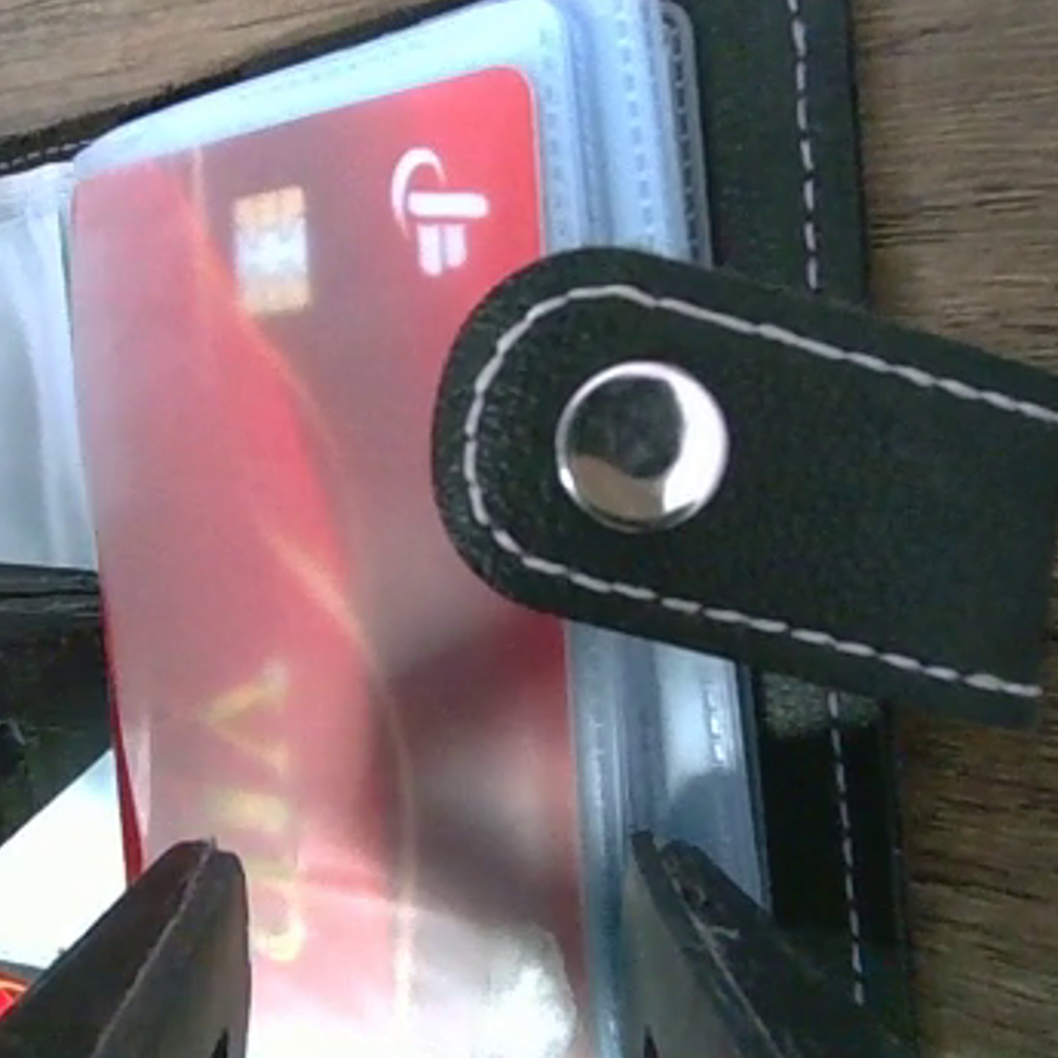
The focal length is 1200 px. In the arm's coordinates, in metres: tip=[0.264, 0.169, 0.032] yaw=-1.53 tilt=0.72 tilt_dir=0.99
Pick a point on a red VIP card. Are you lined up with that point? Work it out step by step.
Red VIP card: at (338, 709)
Spot straight below the gripper: (469, 891)
Error right in the picture ≈ -0.013 m
Error up in the picture ≈ 0.015 m
Picture right, in the arm's axes = (cos(yaw), sin(yaw)) = (cos(-1.53), sin(-1.53)) = (0.041, -0.999)
Picture up, in the arm's axes = (-sin(yaw), cos(yaw)) = (0.999, 0.041)
Move = error right × picture right + error up × picture up = -0.013 × (0.041, -0.999) + 0.015 × (0.999, 0.041) = (0.014, 0.014) m
Target = tip + move = (0.264, 0.169) + (0.014, 0.014) = (0.278, 0.183) m
Distance to move = √(0.014² + 0.014²) = 0.01980 m
Lined up (within 0.02 m)? 0.01980 < 0.02, so yes
